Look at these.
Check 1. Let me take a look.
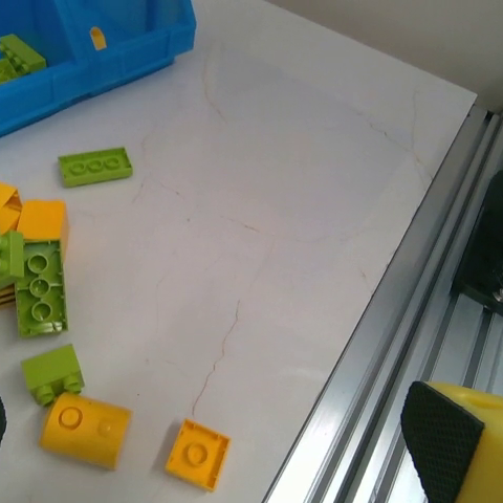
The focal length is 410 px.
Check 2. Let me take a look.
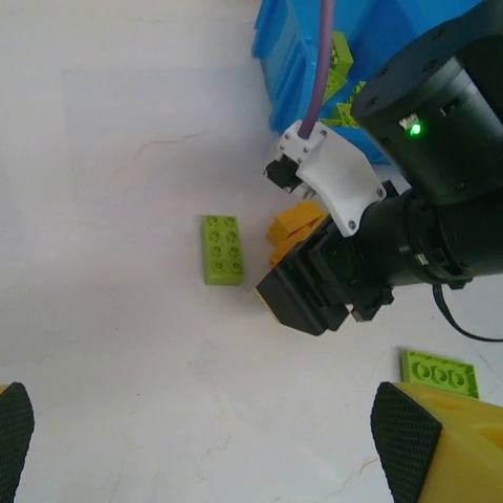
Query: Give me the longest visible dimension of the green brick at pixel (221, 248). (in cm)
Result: around 6.5 centimetres
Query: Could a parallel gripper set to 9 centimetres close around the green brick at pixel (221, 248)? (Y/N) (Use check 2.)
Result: Y
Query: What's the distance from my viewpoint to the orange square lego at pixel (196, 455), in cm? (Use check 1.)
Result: around 24.9 centimetres
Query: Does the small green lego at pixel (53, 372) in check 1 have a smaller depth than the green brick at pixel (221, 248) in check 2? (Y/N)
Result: Y
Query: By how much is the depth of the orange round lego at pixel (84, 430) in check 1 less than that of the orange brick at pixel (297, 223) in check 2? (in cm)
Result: 15.1 centimetres
